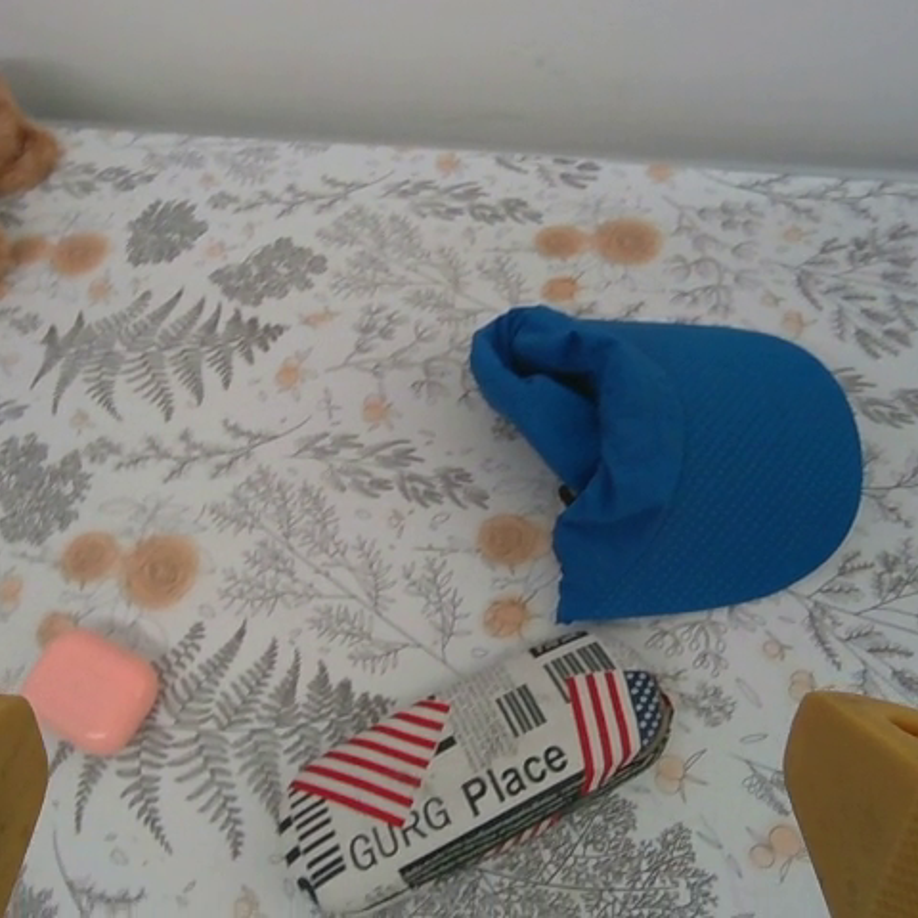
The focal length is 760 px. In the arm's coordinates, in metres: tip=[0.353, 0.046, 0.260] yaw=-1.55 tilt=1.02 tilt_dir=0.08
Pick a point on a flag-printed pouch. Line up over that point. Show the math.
Flag-printed pouch: at (461, 775)
Going straight down, the gripper lands at: (481, 861)
Gap right in the picture ≈ -0.006 m
Gap up in the picture ≈ 0.028 m
Picture right, in the arm's axes = (cos(yaw), sin(yaw)) = (cos(-1.55), sin(-1.55)) = (0.021, -1.000)
Picture up, in the arm's axes = (-sin(yaw), cos(yaw)) = (1.000, 0.021)
Move = gap right · picture right + gap up · picture up = -0.006 · (0.021, -1.000) + 0.028 · (1.000, 0.021) = (0.028, 0.007) m
Goal = tip + move = (0.353, 0.046) + (0.028, 0.007) = (0.381, 0.053) m
Distance to move = √(0.028² + 0.007²) = 0.029 m
Lined up before the move (within 0.02 m)? 0.029 ≥ 0.02, so no
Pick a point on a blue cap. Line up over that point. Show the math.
Blue cap: at (704, 444)
Going straight down, the gripper lands at: (481, 861)
Gap right in the picture ≈ 0.108 m
Gap up in the picture ≈ 0.160 m
Picture right, in the arm's axes = (cos(yaw), sin(yaw)) = (cos(-1.55), sin(-1.55)) = (0.021, -1.000)
Picture up, in the arm's axes = (-sin(yaw), cos(yaw)) = (1.000, 0.021)
Move = gap right · picture right + gap up · picture up = 0.108 · (0.021, -1.000) + 0.160 · (1.000, 0.021) = (0.162, -0.105) m
Goal = tip + move = (0.353, 0.046) + (0.162, -0.105) = (0.515, -0.059) m
Distance to move = √(0.162² + (-0.105)²) = 0.193 m
Lined up before the move (within 0.02 m)? 0.193 ≥ 0.02, so no
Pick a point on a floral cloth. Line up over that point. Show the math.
Floral cloth: at (207, 440)
Going straight down, the gripper lands at: (481, 861)
Gap right in the picture ≈ -0.141 m
Gap up in the picture ≈ 0.210 m
Picture right, in the arm's axes = (cos(yaw), sin(yaw)) = (cos(-1.55), sin(-1.55)) = (0.021, -1.000)
Picture up, in the arm's axes = (-sin(yaw), cos(yaw)) = (1.000, 0.021)
Move = gap right · picture right + gap up · picture up = -0.141 · (0.021, -1.000) + 0.210 · (1.000, 0.021) = (0.207, 0.145) m
Goal = tip + move = (0.353, 0.046) + (0.207, 0.145) = (0.560, 0.191) m
Distance to move = √(0.207² + 0.145²) = 0.253 m
Lined up before the move (within 0.02 m)? 0.253 ≥ 0.02, so no
